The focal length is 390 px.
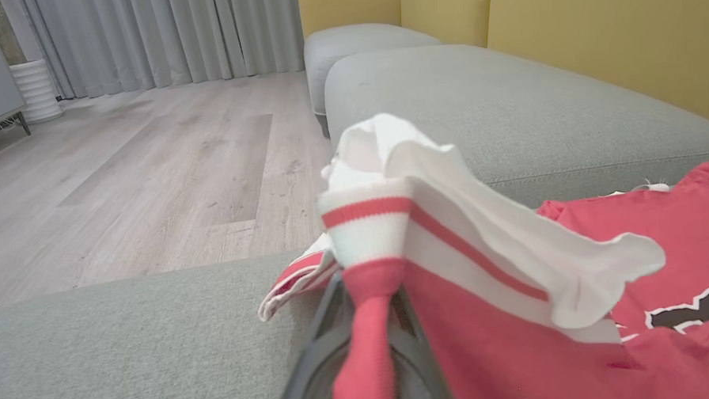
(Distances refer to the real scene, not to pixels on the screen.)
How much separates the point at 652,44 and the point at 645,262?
83.7 cm

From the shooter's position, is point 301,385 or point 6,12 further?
point 6,12

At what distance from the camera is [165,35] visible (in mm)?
3179

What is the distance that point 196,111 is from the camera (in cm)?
244.2

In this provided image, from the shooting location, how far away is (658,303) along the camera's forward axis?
19.5 cm

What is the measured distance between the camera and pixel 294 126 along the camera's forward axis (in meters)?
1.96

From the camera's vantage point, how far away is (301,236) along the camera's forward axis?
103.6 cm

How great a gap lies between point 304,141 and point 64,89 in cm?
263.4

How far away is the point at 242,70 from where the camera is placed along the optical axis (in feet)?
11.08

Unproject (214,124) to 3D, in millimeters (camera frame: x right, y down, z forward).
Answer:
(-736, -388, 2108)

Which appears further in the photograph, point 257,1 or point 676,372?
point 257,1

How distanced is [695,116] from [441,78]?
43.9cm

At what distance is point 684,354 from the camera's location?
6.03 inches

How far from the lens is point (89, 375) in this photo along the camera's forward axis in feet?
0.69

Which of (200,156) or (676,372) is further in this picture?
(200,156)

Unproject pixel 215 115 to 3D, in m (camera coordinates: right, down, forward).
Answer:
(-0.790, -0.470, 2.292)

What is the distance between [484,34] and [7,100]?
2.48 meters
